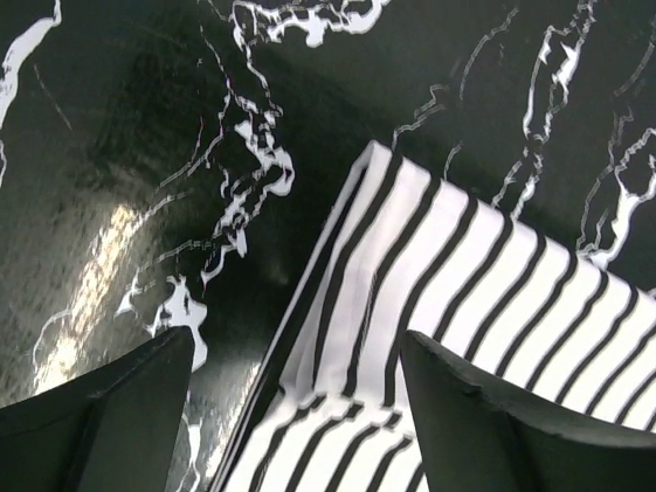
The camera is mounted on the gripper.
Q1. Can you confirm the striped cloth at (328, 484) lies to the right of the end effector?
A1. Yep.

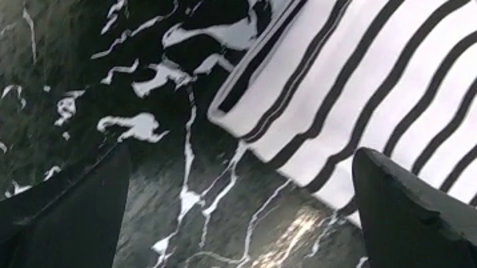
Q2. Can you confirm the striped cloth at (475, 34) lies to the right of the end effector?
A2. Yep.

